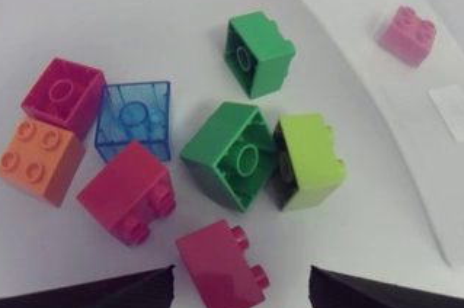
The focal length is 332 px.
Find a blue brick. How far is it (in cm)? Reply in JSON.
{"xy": [134, 117], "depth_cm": 13.5}
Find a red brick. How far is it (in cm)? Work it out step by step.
Pixel: (223, 269)
Edge pixels: (193, 284), (245, 257)
Span in pixels = √((245 - 193)² + (284 - 257)²) = 59 px
Actual span ≈ 2.0 cm
Depth = focal length · actual span / span in pixels = 332 · 2.0 / 59 = 11.3 cm
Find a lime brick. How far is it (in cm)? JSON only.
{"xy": [308, 160], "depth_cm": 12.6}
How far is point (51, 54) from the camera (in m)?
0.164
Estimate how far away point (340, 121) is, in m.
0.172
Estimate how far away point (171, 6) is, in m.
0.186
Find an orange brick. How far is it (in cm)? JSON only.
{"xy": [41, 159], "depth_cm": 12.5}
